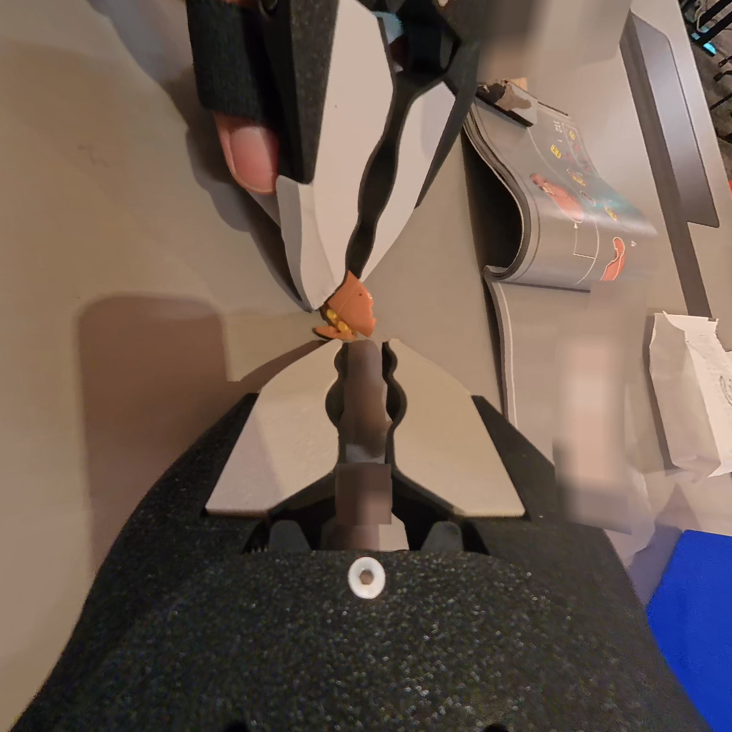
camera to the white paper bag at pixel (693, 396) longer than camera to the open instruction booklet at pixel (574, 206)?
yes
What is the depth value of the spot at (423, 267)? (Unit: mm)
179 mm.
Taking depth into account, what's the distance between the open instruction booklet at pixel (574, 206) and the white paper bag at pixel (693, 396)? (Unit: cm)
Around 17.1 cm, point to point.
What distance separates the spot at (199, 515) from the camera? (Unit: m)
0.062 m or so.
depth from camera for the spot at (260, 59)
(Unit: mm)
It's roughly 83 mm from the lens.
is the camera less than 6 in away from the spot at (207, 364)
yes
